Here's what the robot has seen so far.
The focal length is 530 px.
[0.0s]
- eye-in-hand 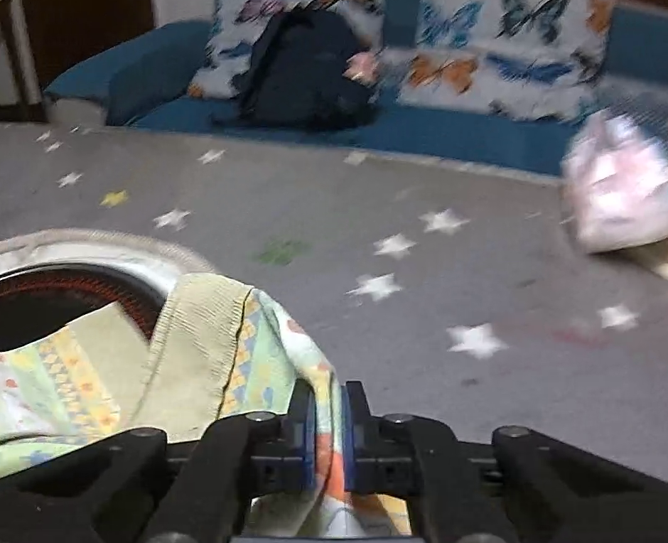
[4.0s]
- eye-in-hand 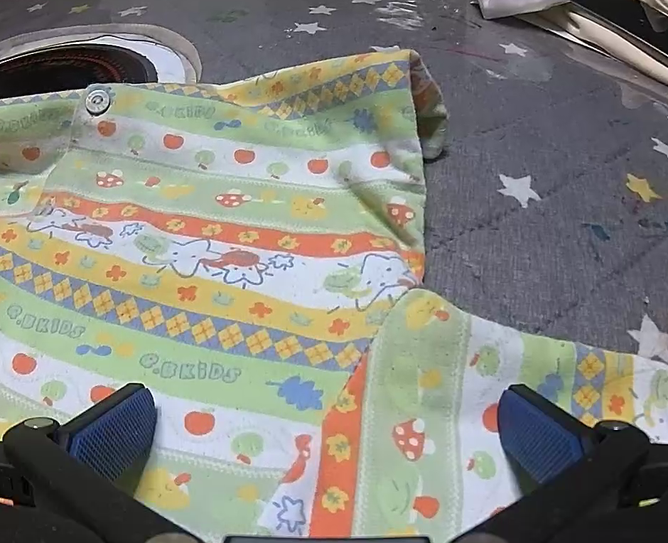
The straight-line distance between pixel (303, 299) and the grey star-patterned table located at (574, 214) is 0.14 meters.
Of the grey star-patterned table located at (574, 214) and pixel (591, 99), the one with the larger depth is pixel (591, 99).
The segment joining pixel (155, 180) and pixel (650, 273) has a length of 0.23 meters.
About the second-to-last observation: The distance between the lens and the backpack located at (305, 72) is 1.34 meters.
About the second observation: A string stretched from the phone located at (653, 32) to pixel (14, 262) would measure 0.49 meters.
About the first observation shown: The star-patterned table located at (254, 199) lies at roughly 0.43 meters from the camera.
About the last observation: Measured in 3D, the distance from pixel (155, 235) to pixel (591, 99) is 0.29 meters.
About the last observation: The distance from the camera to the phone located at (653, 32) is 0.37 meters.
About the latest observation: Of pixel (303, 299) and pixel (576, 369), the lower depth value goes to pixel (576, 369).
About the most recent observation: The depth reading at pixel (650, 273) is 0.20 meters.
